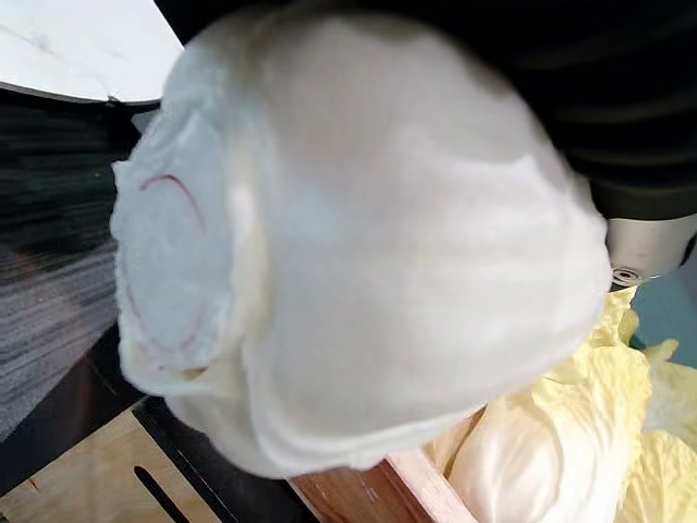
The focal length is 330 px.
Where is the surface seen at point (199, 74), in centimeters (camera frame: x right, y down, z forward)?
(-3.0, -3.8, 6.3)

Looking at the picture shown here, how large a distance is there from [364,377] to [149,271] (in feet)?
0.175

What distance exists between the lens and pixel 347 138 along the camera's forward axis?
56mm

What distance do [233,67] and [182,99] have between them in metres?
0.014

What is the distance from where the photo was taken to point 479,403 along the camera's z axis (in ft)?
0.244

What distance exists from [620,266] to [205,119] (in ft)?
0.331

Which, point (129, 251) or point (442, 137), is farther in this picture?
point (129, 251)

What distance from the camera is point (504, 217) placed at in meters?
0.060

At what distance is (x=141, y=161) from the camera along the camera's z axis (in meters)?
0.072

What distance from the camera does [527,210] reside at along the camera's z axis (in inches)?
2.40

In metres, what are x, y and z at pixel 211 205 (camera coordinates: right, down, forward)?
(-0.028, -0.013, 0.063)

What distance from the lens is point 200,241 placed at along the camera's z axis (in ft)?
0.217

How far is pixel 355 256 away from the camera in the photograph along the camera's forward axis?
0.058 meters

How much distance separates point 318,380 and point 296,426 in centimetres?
1.3

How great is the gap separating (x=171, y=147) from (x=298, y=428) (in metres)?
0.064

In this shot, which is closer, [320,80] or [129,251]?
[320,80]

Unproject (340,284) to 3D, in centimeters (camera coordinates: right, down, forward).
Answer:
(-0.3, 0.2, 6.0)

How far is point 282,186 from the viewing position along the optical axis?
0.061m

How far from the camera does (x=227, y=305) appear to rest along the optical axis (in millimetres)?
65
